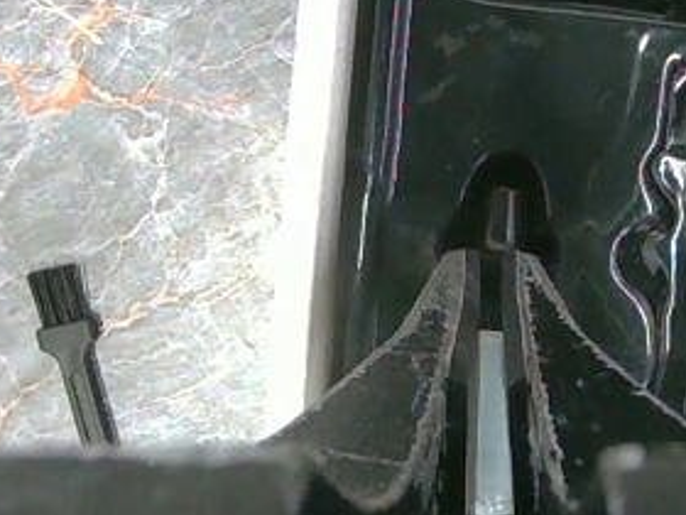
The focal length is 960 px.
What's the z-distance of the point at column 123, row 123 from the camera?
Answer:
It's roughly 21.5 centimeters from the lens.
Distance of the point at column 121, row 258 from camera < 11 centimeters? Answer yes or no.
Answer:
no
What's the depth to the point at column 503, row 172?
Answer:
It's 14.6 centimeters away.
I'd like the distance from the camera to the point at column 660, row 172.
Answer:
About 14.1 centimeters from the camera.
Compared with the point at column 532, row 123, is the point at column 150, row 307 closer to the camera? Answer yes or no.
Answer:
no
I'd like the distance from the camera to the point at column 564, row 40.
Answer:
Around 14.0 centimeters.
